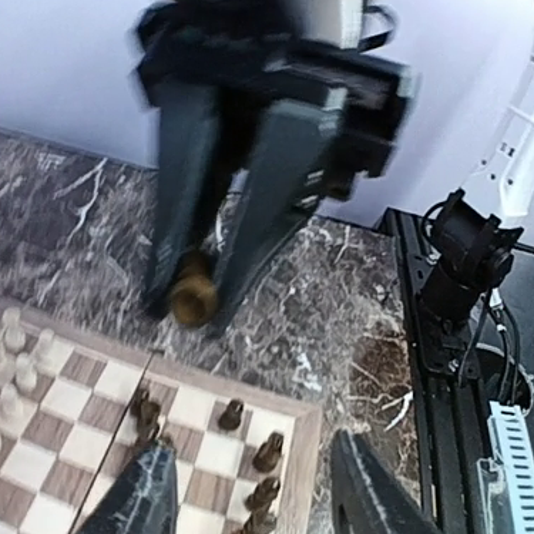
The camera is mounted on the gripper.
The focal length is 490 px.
Compute the distance between the fingertips and the dark pawn at 265,460. (Unit: centimeters) A rough figure will do. About 24 cm.
From the tips of the fingers, how far forward along the approach axis is the board at 70,439? (Unit: centimeters) A rough figure will do. About 14 cm.
Is the board at 70,439 located on the left relative to the gripper in this image? Yes.
